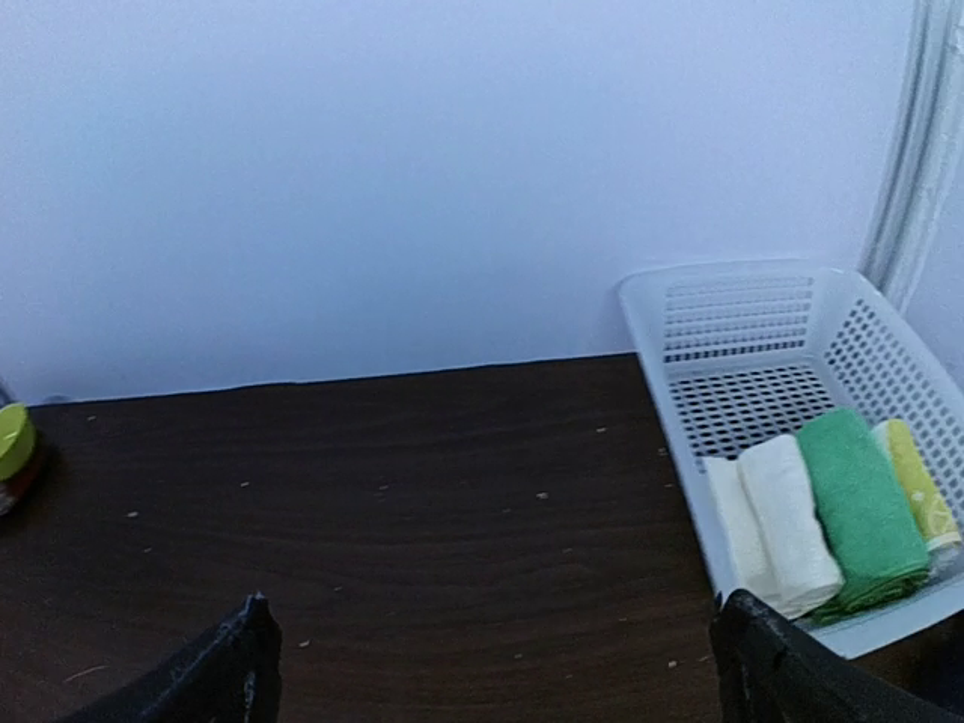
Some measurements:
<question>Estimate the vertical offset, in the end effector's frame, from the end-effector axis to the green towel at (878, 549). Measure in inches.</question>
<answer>You'd move 5.3 inches down.</answer>
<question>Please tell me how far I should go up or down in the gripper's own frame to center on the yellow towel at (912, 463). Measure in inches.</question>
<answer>Shift 4.2 inches down.</answer>
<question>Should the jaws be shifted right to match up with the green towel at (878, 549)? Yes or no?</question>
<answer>yes</answer>
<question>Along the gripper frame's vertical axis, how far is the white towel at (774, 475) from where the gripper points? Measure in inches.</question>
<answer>You'd move 4.9 inches down.</answer>
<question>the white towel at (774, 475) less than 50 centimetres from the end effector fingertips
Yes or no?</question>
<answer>yes</answer>
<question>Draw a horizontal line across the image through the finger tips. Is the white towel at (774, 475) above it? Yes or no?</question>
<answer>Yes.</answer>
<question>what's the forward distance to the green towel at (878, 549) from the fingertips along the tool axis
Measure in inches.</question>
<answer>4.9 inches.</answer>
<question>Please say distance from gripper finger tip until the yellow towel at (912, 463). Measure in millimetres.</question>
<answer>Distance is 388 millimetres.</answer>
